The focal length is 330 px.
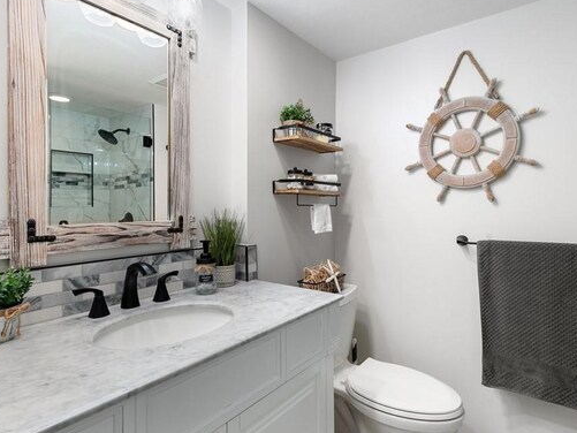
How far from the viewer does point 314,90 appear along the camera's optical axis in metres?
2.07

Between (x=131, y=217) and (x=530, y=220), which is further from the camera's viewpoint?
(x=530, y=220)

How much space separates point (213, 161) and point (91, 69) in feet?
1.98

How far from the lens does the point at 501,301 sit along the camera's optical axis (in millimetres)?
1576

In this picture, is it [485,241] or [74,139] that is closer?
[74,139]

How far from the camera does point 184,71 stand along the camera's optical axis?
4.72 ft

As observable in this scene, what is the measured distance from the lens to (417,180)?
1.92 m

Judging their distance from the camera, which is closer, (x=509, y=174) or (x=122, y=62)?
(x=122, y=62)

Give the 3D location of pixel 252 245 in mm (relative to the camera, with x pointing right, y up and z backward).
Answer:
(-168, -138, -1557)

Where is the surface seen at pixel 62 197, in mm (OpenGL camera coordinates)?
(-742, 64, -1090)

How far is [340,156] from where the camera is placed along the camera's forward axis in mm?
2257

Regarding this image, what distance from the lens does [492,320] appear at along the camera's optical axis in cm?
160

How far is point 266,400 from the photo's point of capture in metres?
1.00

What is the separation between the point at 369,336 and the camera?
211 cm

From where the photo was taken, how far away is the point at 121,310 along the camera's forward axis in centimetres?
115

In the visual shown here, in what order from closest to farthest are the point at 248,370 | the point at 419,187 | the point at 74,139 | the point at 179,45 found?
the point at 248,370
the point at 74,139
the point at 179,45
the point at 419,187

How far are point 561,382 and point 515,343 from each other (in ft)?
0.70

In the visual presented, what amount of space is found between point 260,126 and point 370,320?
1392 mm

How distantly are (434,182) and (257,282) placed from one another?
1159mm

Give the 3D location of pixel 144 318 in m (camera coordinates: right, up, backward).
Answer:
(-0.50, -0.35, -1.15)

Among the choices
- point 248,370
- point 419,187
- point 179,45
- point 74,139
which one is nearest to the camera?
point 248,370

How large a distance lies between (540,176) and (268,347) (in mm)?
1536

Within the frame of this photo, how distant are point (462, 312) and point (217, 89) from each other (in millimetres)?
1752
